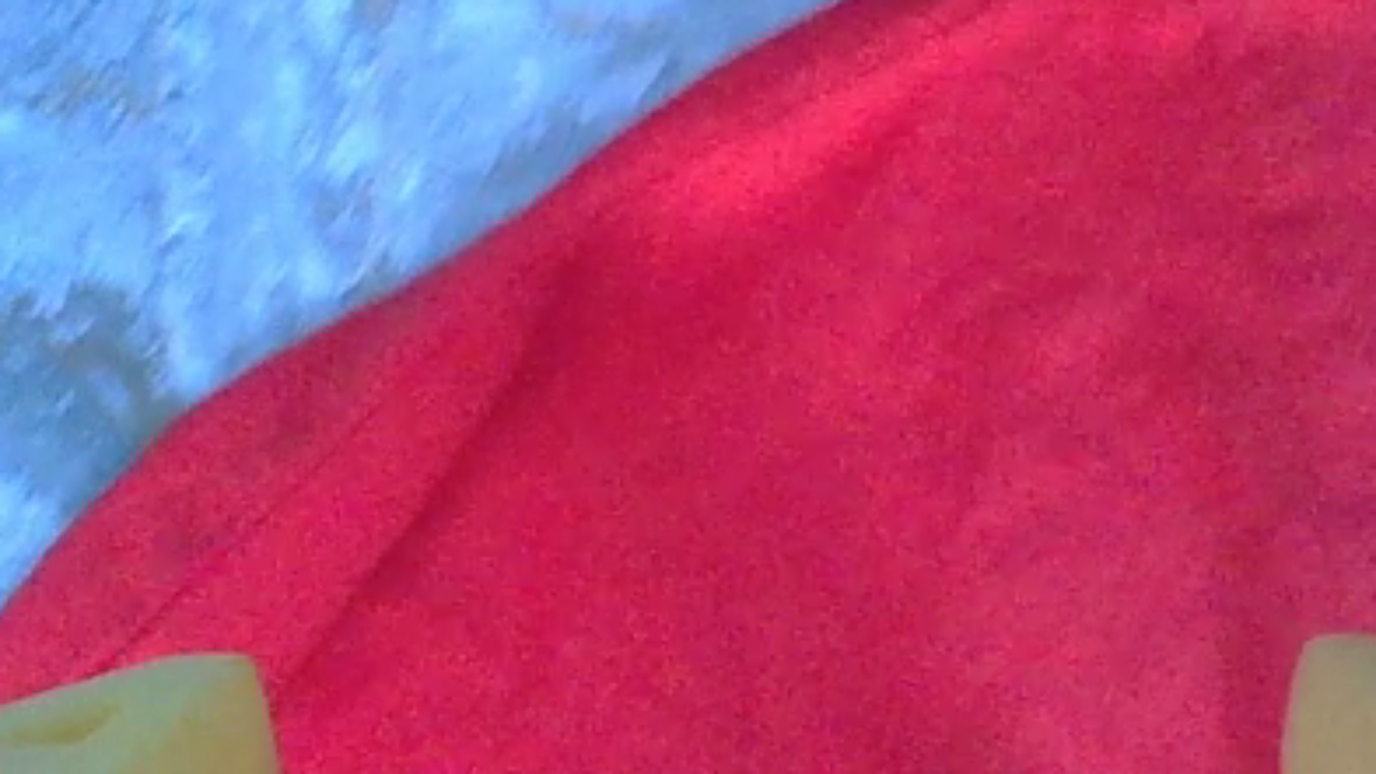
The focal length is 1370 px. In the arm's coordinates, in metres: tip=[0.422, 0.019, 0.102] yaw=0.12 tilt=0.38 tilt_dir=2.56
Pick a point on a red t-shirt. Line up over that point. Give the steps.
Red t-shirt: pixel (1041, 404)
Spot straight below the gripper: (972, 343)
Error right in the image ~ 0.009 m
Error up in the image ~ -0.007 m
Image right, in the arm's axes = (cos(yaw), sin(yaw)) = (cos(0.12), sin(0.12)) = (0.993, 0.120)
Image up, in the arm's axes = (-sin(yaw), cos(yaw)) = (-0.120, 0.993)
Move = error right * image right + error up * image up = 0.009 * (0.993, 0.120) + (-0.007) * (-0.120, 0.993) = (0.010, -0.006) m
Target = tip + move = (0.422, 0.019) + (0.010, -0.006) = (0.432, 0.013) m
Distance to move = sqrt(0.010**2 + (-0.006)**2) = 0.012 m
Already lined up (within 0.02 m)? 0.012 < 0.02, so yes
